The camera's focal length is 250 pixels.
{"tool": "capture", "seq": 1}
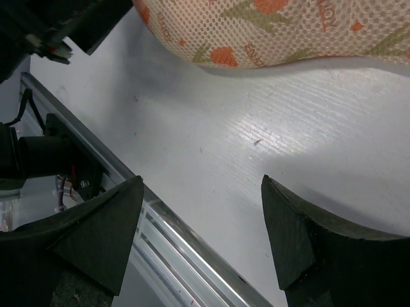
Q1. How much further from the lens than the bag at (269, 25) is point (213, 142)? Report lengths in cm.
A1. 7.1 centimeters

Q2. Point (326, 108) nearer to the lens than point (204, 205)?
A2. Yes

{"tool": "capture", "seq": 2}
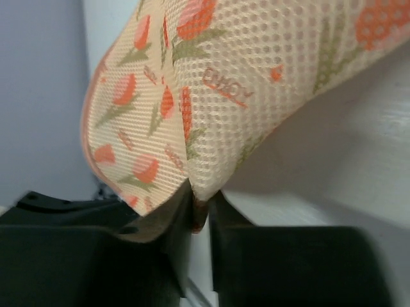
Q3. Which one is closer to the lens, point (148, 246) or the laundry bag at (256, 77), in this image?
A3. Point (148, 246)

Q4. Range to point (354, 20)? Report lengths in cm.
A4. 8.9 centimeters

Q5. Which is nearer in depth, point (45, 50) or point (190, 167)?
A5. Point (190, 167)

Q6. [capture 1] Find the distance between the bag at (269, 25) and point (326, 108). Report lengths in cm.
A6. 6.2 centimeters

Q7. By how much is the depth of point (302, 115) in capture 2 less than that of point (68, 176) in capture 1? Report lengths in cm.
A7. 26.4 centimeters

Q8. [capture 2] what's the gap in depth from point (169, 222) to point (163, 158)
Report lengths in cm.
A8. 8.6 centimeters

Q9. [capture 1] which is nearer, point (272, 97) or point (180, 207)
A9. Point (272, 97)

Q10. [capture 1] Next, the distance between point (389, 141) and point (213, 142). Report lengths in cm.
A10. 12.7 centimeters

